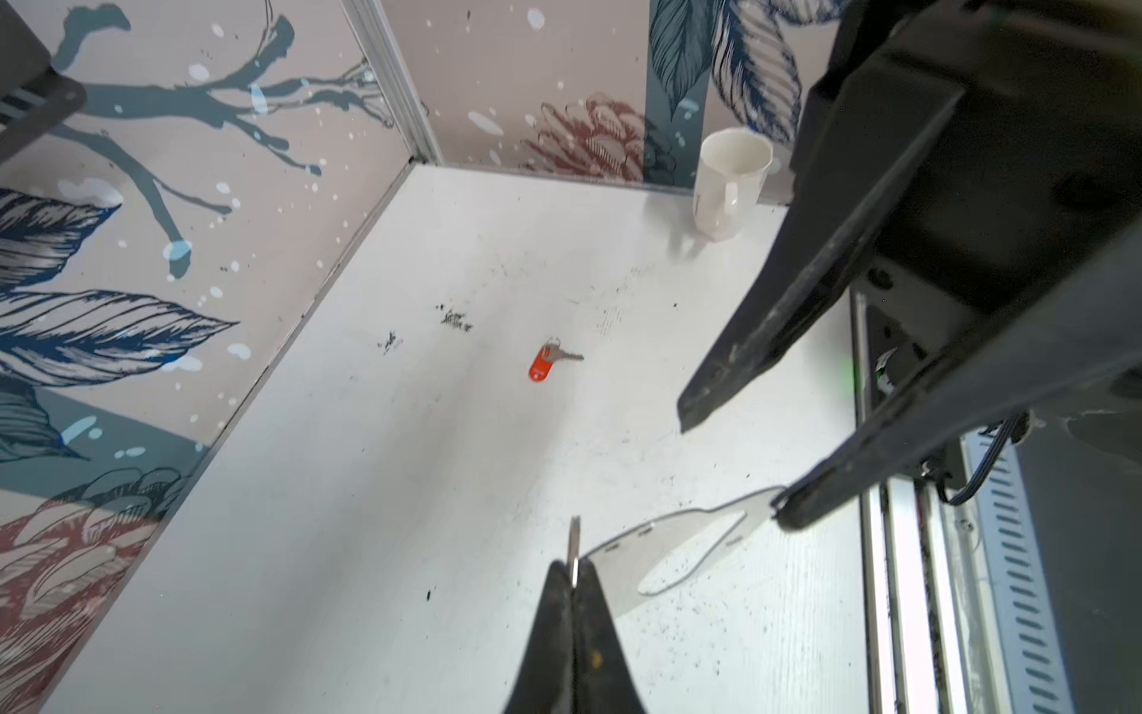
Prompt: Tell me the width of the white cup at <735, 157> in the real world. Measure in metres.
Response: To grasp the white cup at <735, 157>, the gripper must open about 0.080 metres.

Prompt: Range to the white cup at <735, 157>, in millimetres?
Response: From the lens, the white cup at <735, 157> is about 517 millimetres away.

